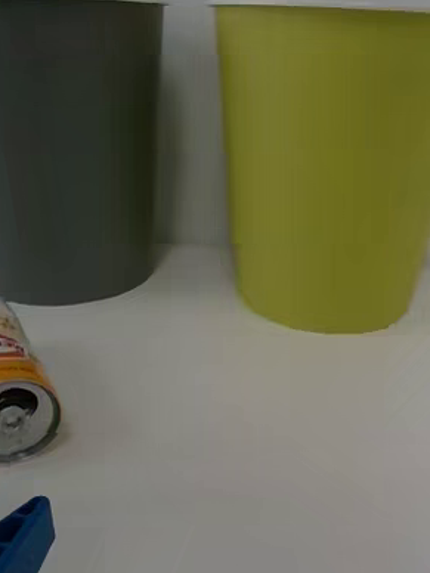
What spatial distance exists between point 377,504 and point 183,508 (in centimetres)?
10.0

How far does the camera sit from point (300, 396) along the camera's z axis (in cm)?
37.7

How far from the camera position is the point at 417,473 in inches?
12.10

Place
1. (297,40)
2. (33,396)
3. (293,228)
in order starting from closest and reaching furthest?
(33,396) → (297,40) → (293,228)

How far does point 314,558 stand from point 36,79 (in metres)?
0.350

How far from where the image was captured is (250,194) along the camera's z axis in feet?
1.452

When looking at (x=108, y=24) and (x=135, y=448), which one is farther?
(x=108, y=24)

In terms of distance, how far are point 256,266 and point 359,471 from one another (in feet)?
0.661

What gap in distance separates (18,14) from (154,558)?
13.30 inches

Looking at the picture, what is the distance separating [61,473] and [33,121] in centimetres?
24.8

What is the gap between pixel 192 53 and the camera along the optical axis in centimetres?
55.4

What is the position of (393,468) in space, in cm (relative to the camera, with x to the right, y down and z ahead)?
(10.1, 10.3, 31.1)

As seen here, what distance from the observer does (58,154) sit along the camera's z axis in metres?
0.443

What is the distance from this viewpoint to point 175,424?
1.149 feet

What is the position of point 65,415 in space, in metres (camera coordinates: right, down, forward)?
(-0.091, 0.080, 0.359)

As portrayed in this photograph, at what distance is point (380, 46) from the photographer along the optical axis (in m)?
0.352

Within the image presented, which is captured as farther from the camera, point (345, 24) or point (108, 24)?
point (108, 24)

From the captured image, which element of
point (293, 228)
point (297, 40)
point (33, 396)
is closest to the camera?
point (33, 396)

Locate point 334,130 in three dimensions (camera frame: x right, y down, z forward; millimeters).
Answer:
(79, -101, 383)

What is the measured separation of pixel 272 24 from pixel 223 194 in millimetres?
248

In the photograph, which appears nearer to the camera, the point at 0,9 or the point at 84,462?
the point at 84,462

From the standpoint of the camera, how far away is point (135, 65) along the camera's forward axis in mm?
446

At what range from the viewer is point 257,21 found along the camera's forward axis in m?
0.376
